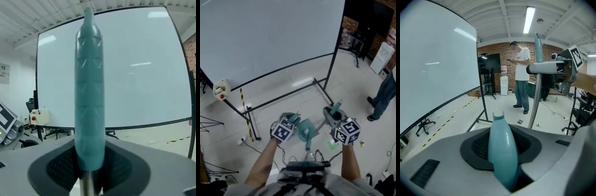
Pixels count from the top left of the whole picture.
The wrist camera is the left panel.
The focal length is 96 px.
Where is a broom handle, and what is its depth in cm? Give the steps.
Pixel: (88, 98)
Endpoints: (75, 116), (104, 116)
Span in pixels = 104 − 75 = 29 px
True span ≈ 2.2 cm
Depth = focal length × true span ÷ span in pixels = 96 × 2.2 ÷ 29 = 7.3 cm
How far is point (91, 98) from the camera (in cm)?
6.9
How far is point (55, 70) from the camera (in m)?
0.69
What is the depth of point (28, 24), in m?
1.76
